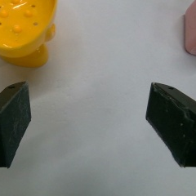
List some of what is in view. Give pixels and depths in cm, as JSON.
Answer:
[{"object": "dish", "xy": [11, 27], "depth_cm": 14.9}]

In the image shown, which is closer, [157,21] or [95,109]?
[95,109]

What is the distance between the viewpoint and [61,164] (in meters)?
0.136

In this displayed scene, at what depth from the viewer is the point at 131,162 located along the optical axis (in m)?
0.152

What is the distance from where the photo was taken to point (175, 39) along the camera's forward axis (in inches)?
9.16

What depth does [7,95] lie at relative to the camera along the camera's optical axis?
0.273ft

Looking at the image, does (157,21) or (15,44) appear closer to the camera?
(15,44)

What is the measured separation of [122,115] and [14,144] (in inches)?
4.18

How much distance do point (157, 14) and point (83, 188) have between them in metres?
0.229

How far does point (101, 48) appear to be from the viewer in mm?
195

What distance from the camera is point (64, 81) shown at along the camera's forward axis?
166 millimetres

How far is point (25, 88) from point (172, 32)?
0.688 feet

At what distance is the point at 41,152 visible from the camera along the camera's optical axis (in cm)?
13.5

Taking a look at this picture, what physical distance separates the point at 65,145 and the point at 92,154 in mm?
23

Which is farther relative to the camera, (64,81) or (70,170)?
(64,81)

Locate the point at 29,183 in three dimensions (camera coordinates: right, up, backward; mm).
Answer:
(-50, -63, -124)

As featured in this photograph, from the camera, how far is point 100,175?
0.461 feet

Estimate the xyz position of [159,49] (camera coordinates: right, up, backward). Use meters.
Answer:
(0.072, 0.057, -0.218)
